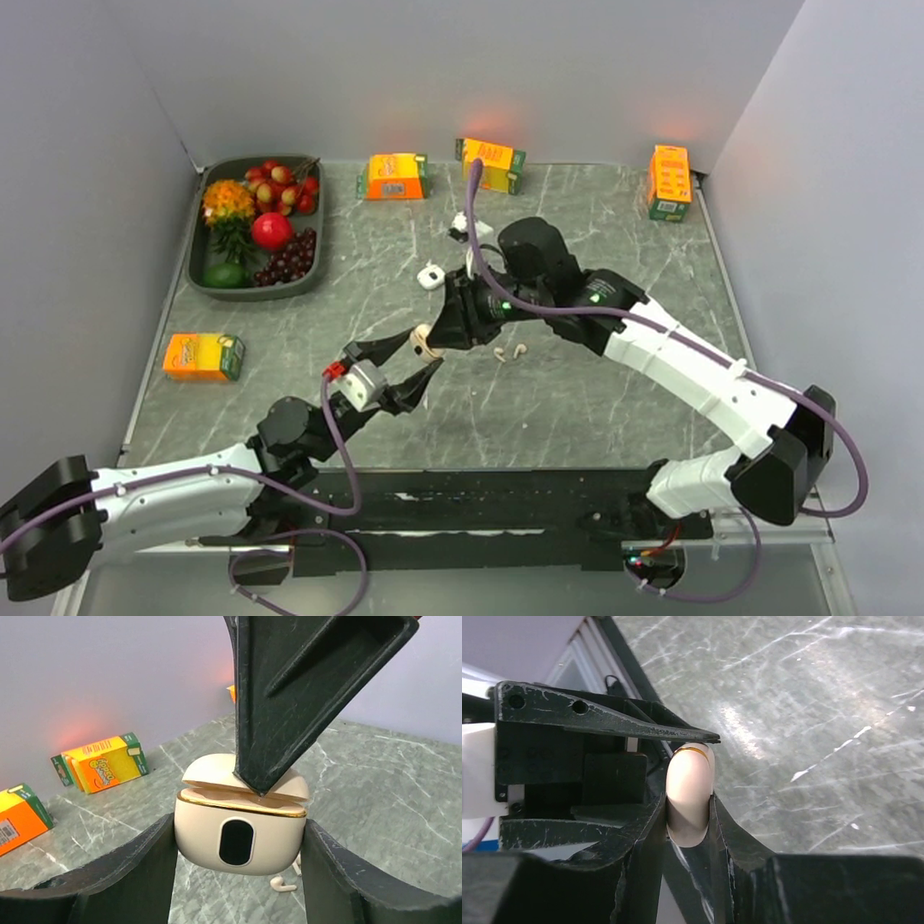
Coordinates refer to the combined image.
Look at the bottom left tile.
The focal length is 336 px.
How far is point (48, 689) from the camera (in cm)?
59.4
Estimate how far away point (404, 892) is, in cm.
7.3
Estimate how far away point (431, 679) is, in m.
0.66
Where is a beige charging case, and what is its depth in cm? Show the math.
Location: (239, 826)
Opposite edges: (176, 802), (303, 828)
Size in pixels = √((303 − 176)² + (828 − 802)²) = 130 px
Real size ≈ 5.0 cm
Distance from the camera = focal length × real size ÷ size in pixels = 336 × 5.0 ÷ 130 = 12.9 cm
